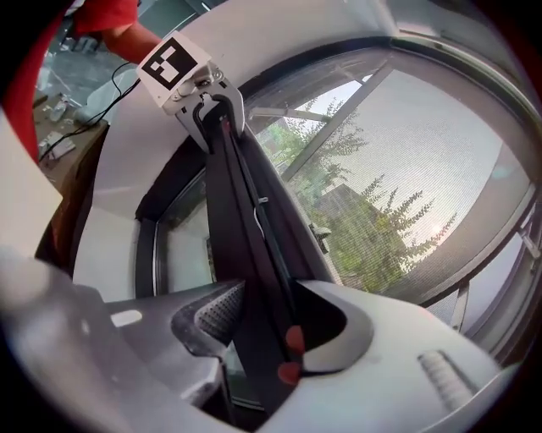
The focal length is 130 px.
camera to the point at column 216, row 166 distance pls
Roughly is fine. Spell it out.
nineteen centimetres
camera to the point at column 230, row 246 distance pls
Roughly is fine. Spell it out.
thirteen centimetres
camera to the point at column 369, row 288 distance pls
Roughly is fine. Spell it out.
thirty-one centimetres
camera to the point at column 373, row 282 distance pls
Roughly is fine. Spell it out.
thirty-one centimetres
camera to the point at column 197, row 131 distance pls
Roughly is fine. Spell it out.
eighteen centimetres
